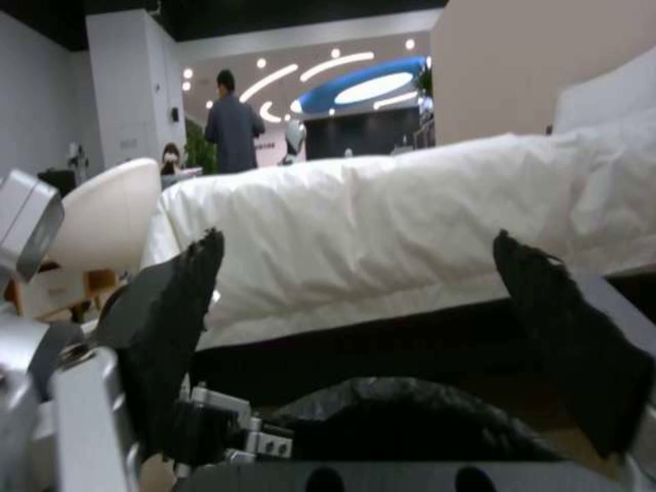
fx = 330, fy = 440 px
Point 548,30 sits 220 centimetres from the camera.
The 3D distance between point 548,30 and point 337,33 comes to 380 centimetres.
The distance from the camera to point 460,301 is 62 centimetres.
